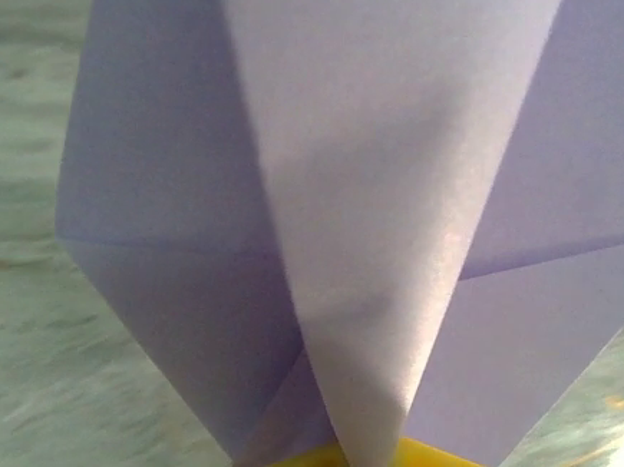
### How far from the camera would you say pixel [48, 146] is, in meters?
0.105 meters

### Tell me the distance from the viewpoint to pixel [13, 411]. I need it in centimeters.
11.5 centimeters

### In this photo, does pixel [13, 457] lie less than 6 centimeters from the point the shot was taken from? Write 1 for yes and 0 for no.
0

